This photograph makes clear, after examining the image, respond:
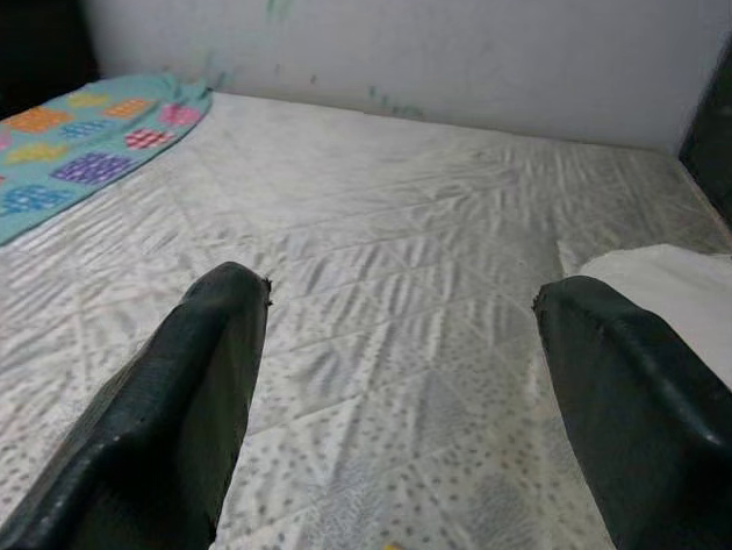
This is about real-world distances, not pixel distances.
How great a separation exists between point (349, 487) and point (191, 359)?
446 millimetres

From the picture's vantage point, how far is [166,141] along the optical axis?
1095 mm

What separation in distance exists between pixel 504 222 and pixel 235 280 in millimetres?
850

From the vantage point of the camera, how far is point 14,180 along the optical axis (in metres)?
0.914

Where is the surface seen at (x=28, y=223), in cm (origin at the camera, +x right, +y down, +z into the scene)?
(-57.4, -8.7, 80.0)

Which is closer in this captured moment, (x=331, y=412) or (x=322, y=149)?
(x=331, y=412)

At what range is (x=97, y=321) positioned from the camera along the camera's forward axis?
2.055ft

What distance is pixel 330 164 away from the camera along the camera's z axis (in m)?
1.044

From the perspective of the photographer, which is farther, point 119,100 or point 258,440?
point 119,100

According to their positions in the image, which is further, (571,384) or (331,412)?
(331,412)

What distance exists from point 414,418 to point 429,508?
0.102 metres

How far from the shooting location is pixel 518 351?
0.628 metres

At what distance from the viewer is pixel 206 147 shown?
1.085 metres

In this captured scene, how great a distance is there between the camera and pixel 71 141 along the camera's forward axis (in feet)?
3.507

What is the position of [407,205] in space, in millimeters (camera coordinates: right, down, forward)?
(81, -135, 914)

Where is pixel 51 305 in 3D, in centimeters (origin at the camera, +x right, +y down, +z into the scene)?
(-43.3, 4.2, 64.9)

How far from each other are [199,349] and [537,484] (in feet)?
1.662

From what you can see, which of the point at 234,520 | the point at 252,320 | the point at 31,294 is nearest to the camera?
the point at 252,320

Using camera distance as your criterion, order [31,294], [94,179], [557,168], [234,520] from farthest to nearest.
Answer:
[557,168] > [94,179] > [31,294] > [234,520]

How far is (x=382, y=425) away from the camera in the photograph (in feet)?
1.720

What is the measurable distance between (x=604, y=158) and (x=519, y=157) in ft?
0.669

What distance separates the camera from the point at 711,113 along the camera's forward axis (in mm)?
1022

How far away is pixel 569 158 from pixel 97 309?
102.6 cm
